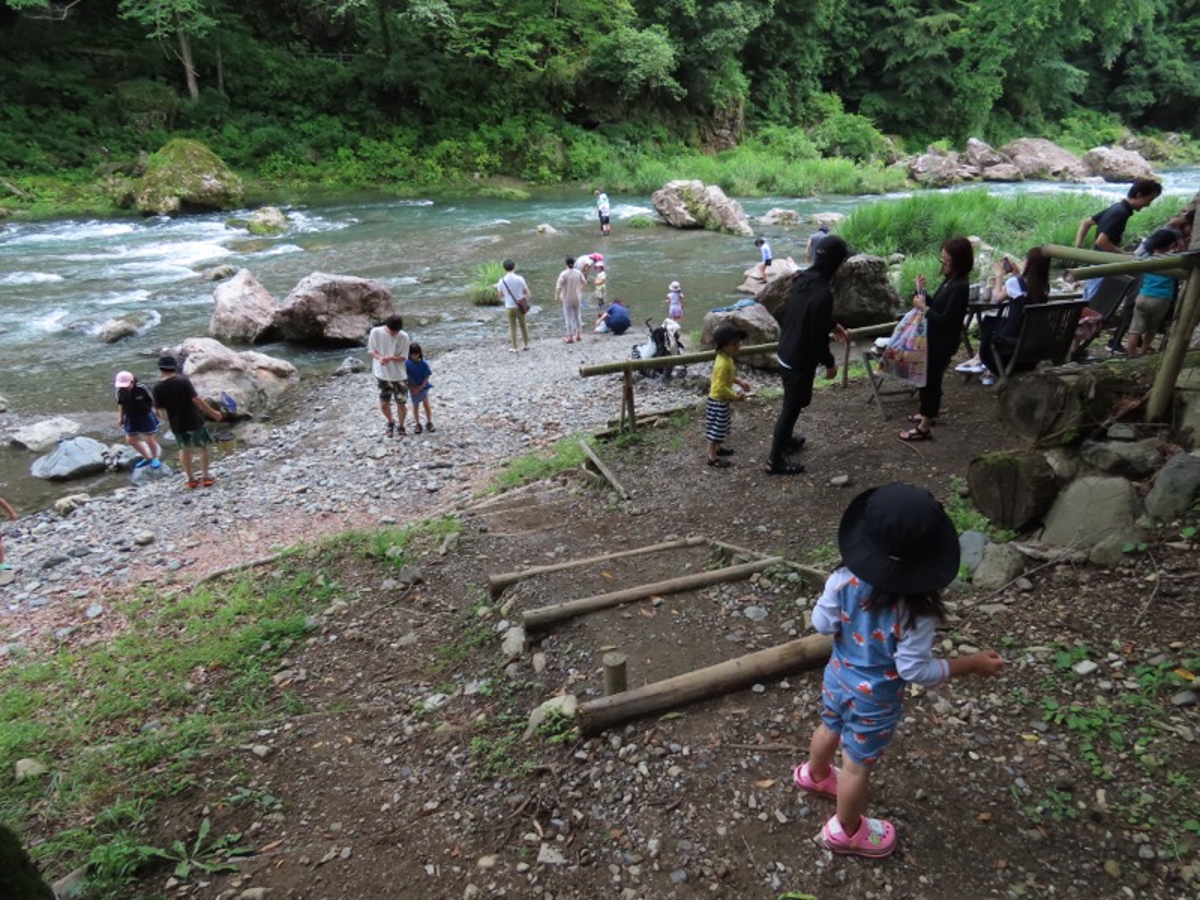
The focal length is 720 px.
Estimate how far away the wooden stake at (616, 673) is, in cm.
344.3
